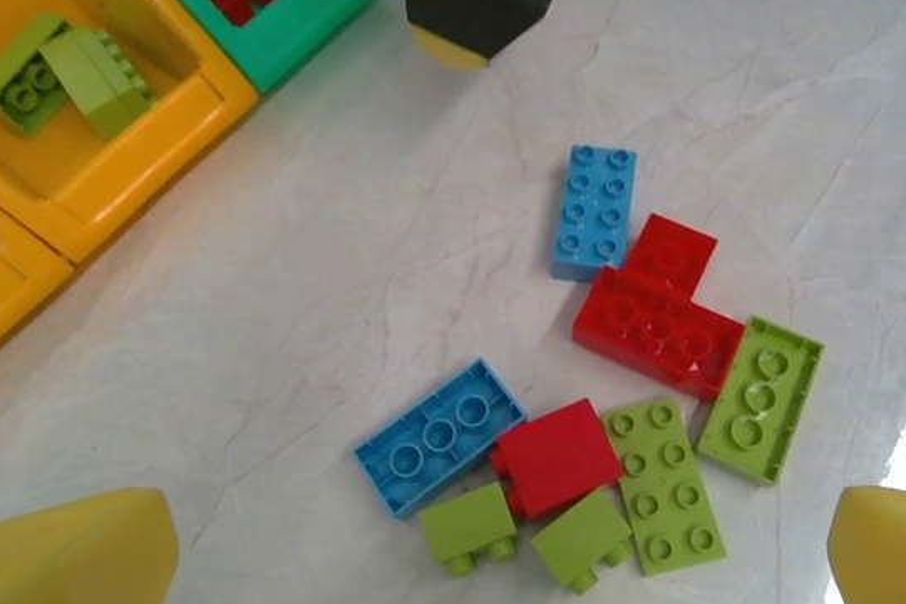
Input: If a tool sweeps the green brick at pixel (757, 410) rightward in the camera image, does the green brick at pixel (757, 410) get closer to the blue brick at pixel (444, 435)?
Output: No
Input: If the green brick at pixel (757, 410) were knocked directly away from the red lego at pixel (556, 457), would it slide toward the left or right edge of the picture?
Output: Right
